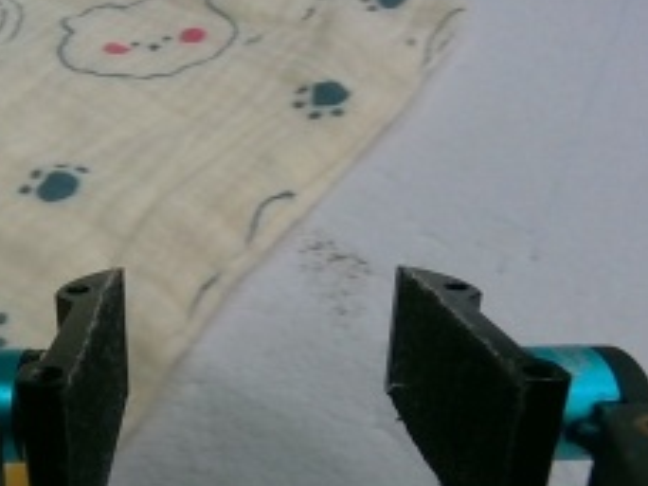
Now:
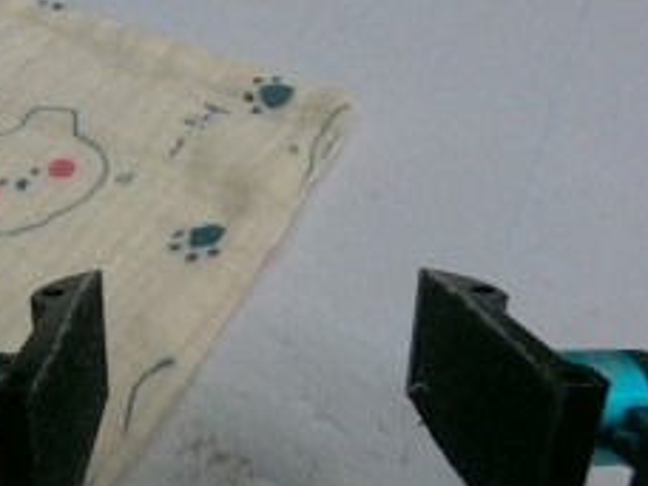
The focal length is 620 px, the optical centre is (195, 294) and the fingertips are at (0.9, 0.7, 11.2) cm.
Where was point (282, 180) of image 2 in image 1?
[402, 63]
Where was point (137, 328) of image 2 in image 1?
[265, 163]
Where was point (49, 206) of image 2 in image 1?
[181, 60]
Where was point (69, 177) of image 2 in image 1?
[200, 42]
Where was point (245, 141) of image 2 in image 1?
[365, 29]
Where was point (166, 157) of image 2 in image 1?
[296, 23]
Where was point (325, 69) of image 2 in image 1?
out of view
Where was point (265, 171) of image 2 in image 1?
[386, 52]
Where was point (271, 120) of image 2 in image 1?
[386, 18]
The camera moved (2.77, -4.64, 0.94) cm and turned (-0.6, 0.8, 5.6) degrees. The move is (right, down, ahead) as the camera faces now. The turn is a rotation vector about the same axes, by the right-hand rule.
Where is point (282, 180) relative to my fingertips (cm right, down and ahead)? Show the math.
Same point in image 1: (402, 63)
Lens distortion: small
Without the rotation = (402, 63) rotated by (0.6, -0.8, -5.6) degrees = (369, 38)
Disparity in y = 38 - 180 = -142 px
Pixels from centre = 38 - 294 = -256 px
Depth = (focal length * move down - pixels from centre * move ahead) / disparity = (620 * (-4.64) - (-256) * 0.94) / (-142) = (-2876.8 - (-240.64)) / (-142) = -2636.16 / (-142) = 18.6 cm
Right of the camera = (x - centre x) * depth / focal length = (282 - 195) * 18.6 / 620 = 2.6 cm
Down from the camera = (y - centre y) * depth / focal length = (180 - 294) * 18.6 / 620 = -3.4 cm
Offset = (right, down, depth) - fingertips = (2.6, -3.4, 18.6) - (0.9, 0.7, 11.2) = (1.7, -4.1, 7.4) cm
Between the fingers? no
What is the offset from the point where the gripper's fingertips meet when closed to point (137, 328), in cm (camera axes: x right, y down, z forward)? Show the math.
Same point in image 1: (265, 163)
Lens distortion: small
Without the rotation = (265, 163) rotated by (0.6, -0.8, -5.6) degrees = (243, 151)
Disparity in y = 151 - 328 = -177 px
Pixels from centre = 151 - 294 = -143 px
Depth = (focal length * move down - pixels from centre * move ahead) / disparity = (620 * (-4.64) - (-143) * 0.94) / (-177) = (-2876.8 - (-134.42)) / (-177) = -2742.38 / (-177) = 15.5 cm
Right of the camera = (x - centre x) * depth / focal length = (137 - 195) * 15.5 / 620 = -1.4 cm
Down from the camera = (y - centre y) * depth / focal length = (328 - 294) * 15.5 / 620 = 0.8 cm
Offset = (right, down, depth) - fingertips = (-1.4, 0.8, 15.5) - (0.9, 0.7, 11.2) = (-2.3, 0.1, 4.3) cm
Between the fingers? no
